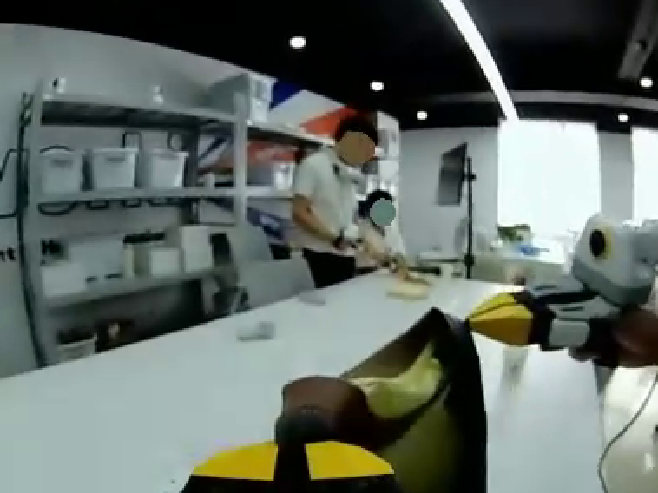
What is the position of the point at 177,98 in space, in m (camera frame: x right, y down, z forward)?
(-1.274, -1.308, 2.821)

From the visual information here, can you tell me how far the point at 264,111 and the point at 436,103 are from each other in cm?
340.5

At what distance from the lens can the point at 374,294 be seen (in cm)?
167.3

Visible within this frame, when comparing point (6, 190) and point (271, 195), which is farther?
point (271, 195)

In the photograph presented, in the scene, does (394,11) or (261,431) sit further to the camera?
(394,11)

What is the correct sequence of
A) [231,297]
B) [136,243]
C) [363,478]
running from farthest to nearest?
1. [231,297]
2. [136,243]
3. [363,478]

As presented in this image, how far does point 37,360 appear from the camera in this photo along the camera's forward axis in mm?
1862

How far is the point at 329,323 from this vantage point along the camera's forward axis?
1239 mm

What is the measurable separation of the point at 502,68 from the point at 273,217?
11.190 feet

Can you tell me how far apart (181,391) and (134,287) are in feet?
4.953

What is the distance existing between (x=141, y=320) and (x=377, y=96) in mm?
4473

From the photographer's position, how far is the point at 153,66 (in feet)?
8.426

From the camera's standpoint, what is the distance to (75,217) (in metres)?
2.157

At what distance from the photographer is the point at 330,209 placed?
1967 mm

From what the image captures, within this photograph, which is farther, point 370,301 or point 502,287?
point 502,287

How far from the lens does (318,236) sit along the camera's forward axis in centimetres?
188.0

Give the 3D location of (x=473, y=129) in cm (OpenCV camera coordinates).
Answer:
(237.6, -193.3, 552.4)

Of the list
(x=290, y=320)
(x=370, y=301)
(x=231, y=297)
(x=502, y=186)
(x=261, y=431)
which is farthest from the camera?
(x=502, y=186)

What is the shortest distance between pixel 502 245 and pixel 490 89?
2.541 metres

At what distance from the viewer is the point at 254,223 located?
3.650 m

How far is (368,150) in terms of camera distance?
2.062m

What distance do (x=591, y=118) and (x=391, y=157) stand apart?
3363mm

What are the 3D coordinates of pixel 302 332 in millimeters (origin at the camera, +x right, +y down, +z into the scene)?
(-82, 273, 1154)
